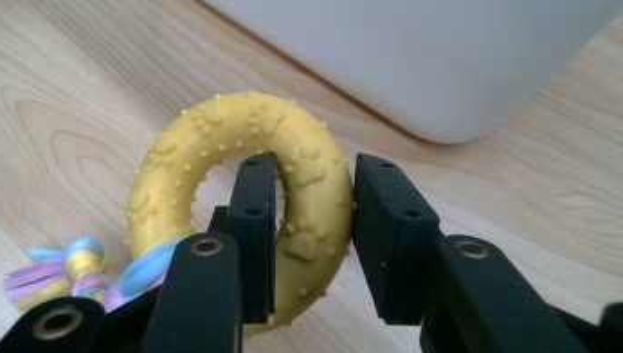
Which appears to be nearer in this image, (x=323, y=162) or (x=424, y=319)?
(x=424, y=319)

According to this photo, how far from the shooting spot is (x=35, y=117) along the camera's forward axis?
19.3 cm

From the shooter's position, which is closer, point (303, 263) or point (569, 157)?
point (303, 263)

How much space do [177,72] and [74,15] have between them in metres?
0.079

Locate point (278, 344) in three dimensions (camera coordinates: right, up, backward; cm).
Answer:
(-1.4, -7.0, -16.2)

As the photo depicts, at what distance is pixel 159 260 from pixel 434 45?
121mm

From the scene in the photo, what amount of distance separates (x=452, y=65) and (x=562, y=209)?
11.2 cm

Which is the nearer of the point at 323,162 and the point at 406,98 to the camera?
the point at 323,162

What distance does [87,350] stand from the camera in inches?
2.00

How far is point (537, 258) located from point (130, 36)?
0.249 m

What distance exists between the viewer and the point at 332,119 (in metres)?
0.215

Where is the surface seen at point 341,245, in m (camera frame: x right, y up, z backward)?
(0.007, -0.017, -0.098)

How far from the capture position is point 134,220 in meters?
0.102

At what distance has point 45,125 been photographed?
191 mm

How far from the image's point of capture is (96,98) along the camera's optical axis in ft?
0.664

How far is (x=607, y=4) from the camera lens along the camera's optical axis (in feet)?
0.398

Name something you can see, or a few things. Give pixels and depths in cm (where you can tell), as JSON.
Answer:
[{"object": "white bin", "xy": [445, 31], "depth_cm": 14.1}, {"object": "yellow knobbly ring toy", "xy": [200, 137]}]

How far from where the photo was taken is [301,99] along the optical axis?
21.8cm
